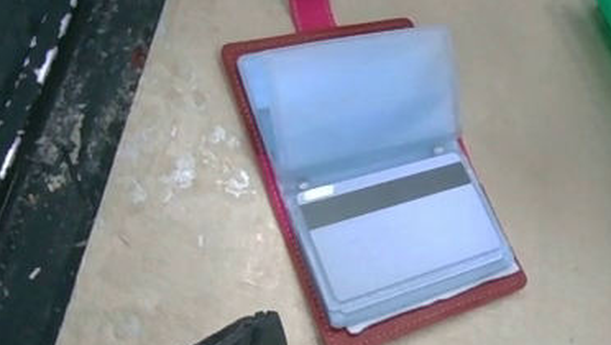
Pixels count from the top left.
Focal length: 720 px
**Question:** Straight-line distance, the spot at (413, 332) to the spot at (181, 89) in centimeters?
**Answer:** 15.6

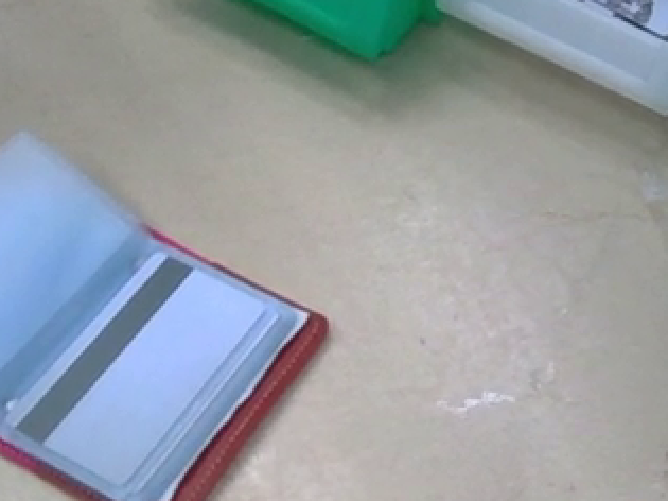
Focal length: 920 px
**Question:** Straight-line distance, the spot at (259, 20) to the spot at (75, 296) in centimeters?
**Answer:** 17.2

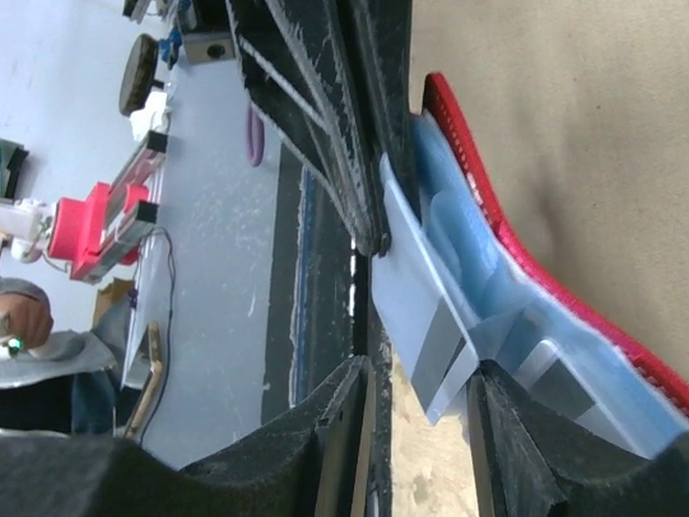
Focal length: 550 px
**Question:** Straight-line distance, the spot at (17, 14) to the spot at (510, 40) in centimeters?
**Answer:** 302.0

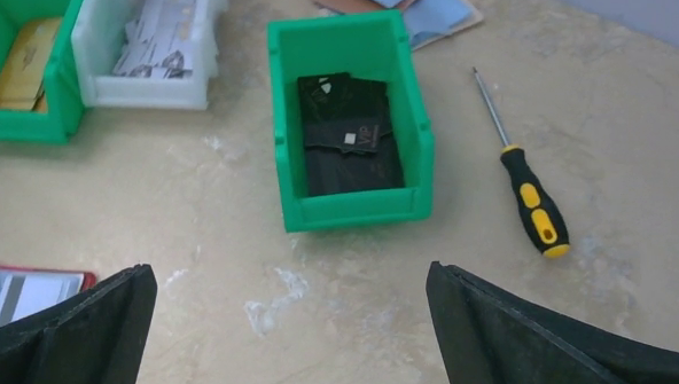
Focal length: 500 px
**Question:** Straight-line distance, the spot at (369, 357) to the spot at (51, 28) in centimeters?
**Answer:** 46.8

